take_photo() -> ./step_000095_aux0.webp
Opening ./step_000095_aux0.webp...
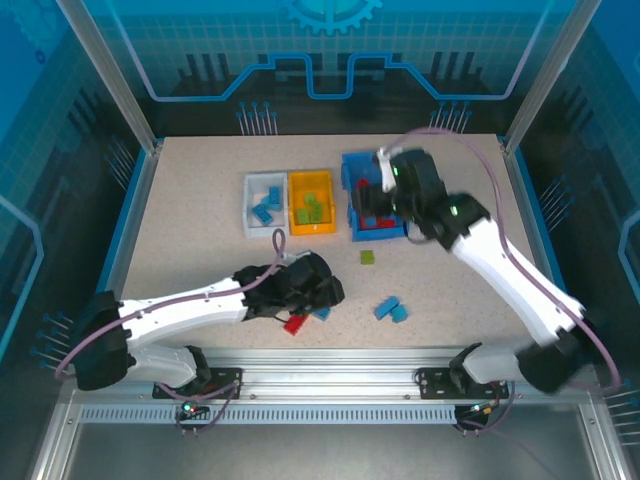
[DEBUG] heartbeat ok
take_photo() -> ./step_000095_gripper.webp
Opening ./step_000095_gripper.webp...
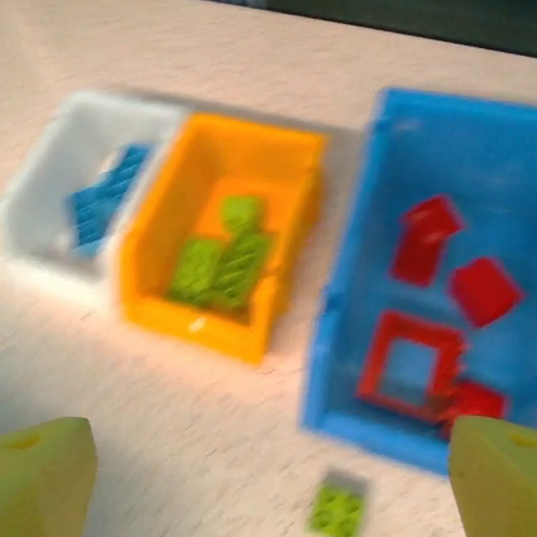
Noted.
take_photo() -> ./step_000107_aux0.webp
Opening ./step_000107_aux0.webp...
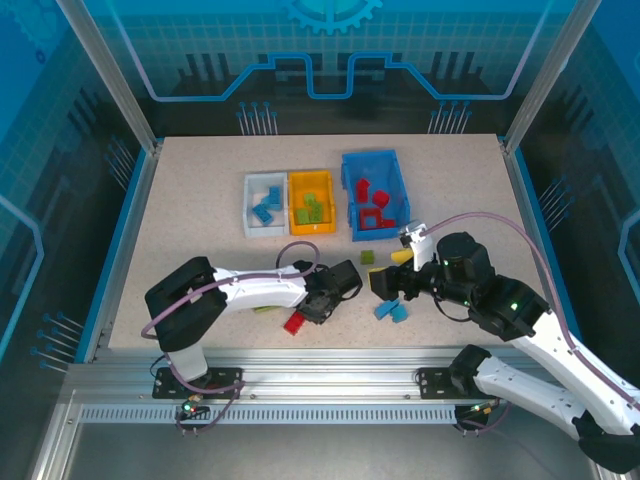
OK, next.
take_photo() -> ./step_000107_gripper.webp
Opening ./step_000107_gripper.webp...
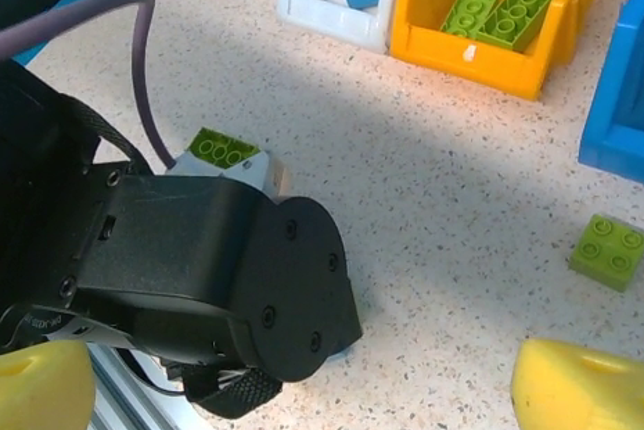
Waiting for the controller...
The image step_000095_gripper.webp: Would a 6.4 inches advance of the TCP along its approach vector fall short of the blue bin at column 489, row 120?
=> yes
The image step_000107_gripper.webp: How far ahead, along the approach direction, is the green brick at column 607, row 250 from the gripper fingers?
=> approximately 7.4 inches
